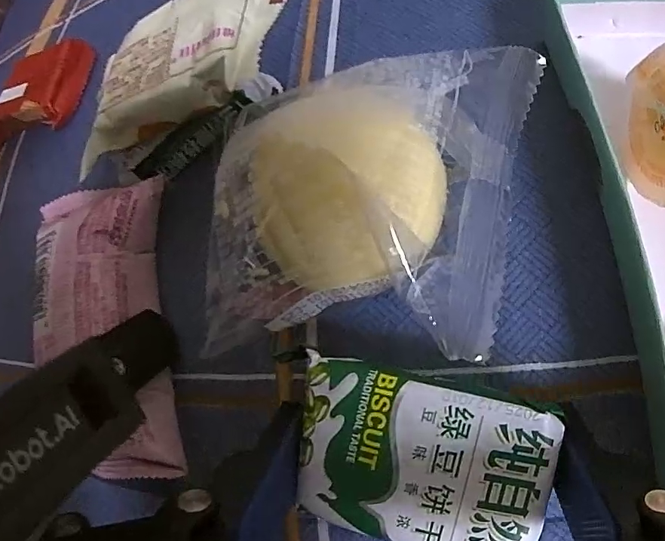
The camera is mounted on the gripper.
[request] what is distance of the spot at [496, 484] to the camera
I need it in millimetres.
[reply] 88
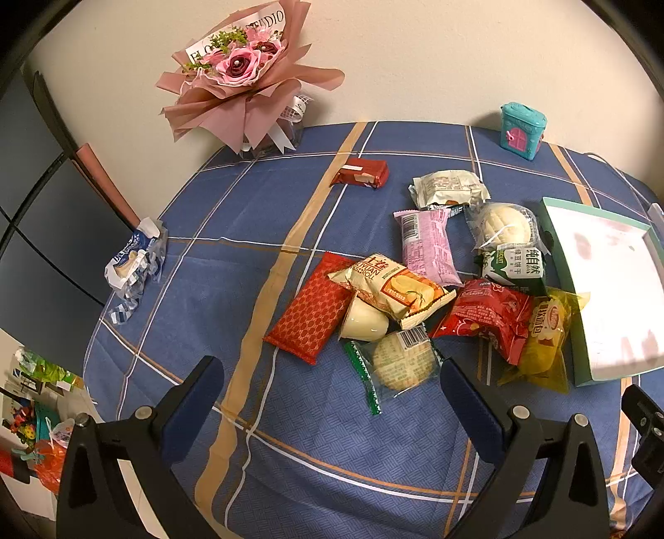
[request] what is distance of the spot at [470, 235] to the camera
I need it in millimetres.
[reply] 262
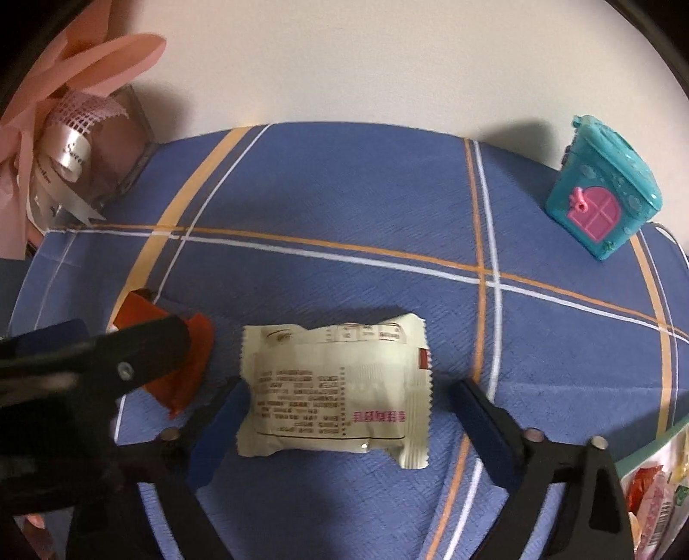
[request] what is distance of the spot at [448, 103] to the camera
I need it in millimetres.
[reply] 172
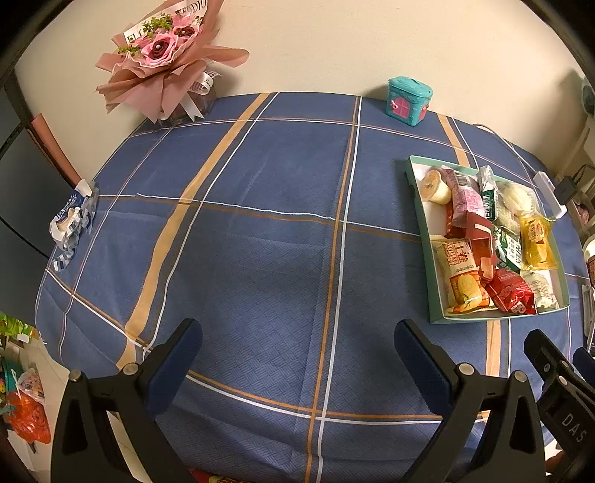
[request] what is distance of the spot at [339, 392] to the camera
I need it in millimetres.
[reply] 182
